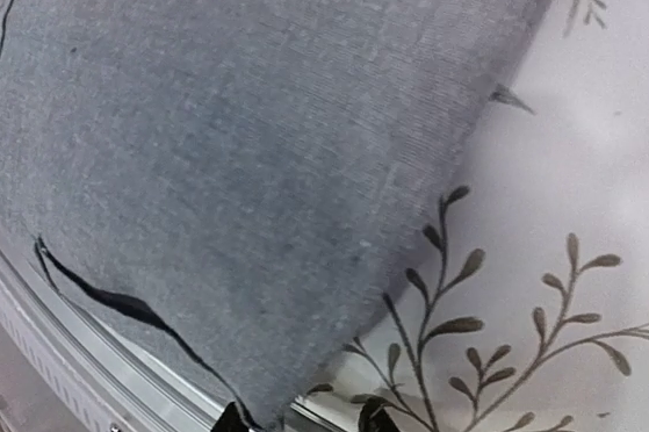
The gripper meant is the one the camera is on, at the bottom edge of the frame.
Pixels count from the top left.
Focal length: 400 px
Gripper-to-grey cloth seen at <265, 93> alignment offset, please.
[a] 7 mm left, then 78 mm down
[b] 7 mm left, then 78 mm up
b
